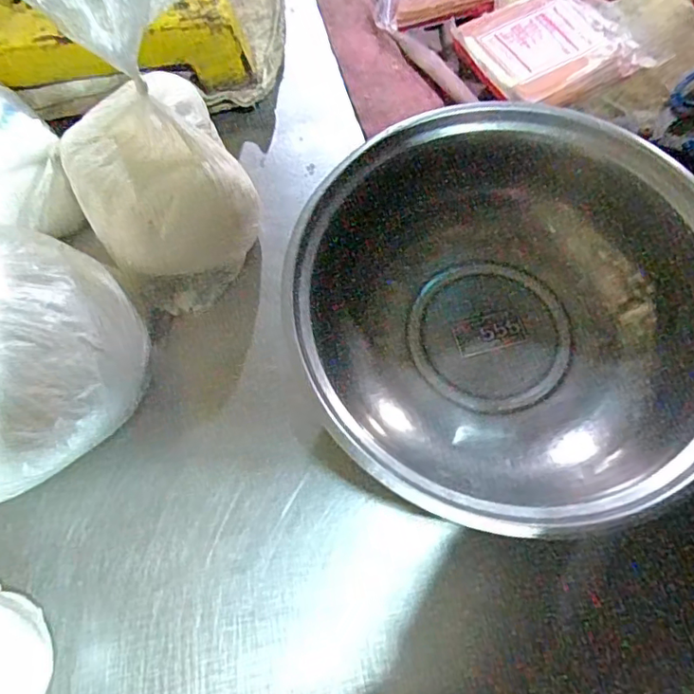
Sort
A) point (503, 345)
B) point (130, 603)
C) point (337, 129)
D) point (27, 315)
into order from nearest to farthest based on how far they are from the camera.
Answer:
point (27, 315)
point (130, 603)
point (503, 345)
point (337, 129)

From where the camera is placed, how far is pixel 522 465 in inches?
14.86

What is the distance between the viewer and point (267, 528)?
0.38 metres

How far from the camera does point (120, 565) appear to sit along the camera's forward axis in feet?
1.24

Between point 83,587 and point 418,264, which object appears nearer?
point 83,587

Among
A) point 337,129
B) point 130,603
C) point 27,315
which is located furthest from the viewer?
point 337,129

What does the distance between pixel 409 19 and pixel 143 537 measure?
50.3cm

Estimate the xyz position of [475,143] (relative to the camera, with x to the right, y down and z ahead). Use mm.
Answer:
(93, -147, 403)

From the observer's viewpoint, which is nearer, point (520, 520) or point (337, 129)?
point (520, 520)

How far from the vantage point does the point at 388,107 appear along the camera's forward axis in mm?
509

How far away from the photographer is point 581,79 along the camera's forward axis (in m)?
0.46

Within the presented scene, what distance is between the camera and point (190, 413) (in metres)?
0.41

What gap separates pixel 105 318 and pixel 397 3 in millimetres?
416

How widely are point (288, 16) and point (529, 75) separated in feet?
0.85

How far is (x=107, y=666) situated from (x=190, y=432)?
145 mm

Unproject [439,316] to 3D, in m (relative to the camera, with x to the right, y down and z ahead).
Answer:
(0.069, -0.024, 0.432)

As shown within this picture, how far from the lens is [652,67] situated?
46.8 cm

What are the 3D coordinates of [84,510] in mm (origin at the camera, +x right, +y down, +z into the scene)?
(-177, 109, 389)

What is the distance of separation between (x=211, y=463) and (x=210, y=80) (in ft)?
1.12

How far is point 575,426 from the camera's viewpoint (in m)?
0.39

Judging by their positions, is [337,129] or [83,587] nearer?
[83,587]

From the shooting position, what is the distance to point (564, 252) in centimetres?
43.0

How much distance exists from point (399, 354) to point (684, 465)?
18.5cm
